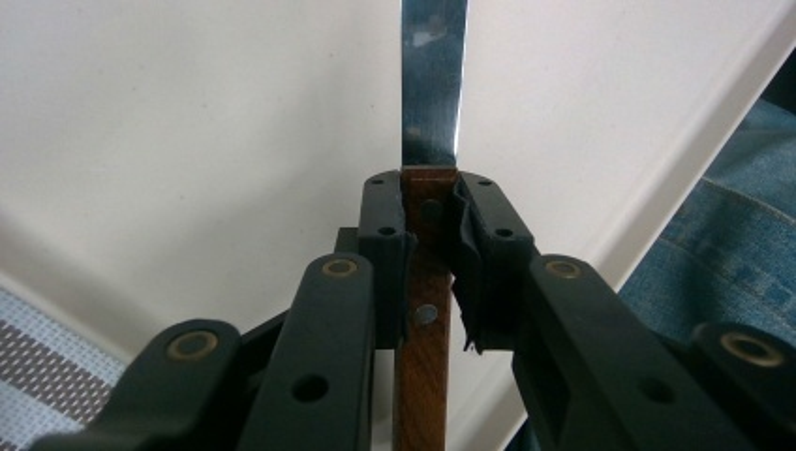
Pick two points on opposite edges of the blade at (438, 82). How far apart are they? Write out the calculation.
Physical span ≈ 1.4 cm
Opposite edges: (402, 82), (460, 82)
Apparent span = 460 - 402 = 58 px
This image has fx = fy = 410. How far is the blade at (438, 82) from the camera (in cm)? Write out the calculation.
Distance from the camera = focal length · physical span / apparent span = 410 · 1.4 / 58 = 9.9 cm
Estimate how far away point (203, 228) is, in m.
0.110
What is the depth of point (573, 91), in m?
0.158
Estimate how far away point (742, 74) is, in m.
0.196
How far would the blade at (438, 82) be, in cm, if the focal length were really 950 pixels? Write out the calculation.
Distance from the camera = focal length · physical span / apparent span = 950 · 1.4 / 58 = 22.9 cm
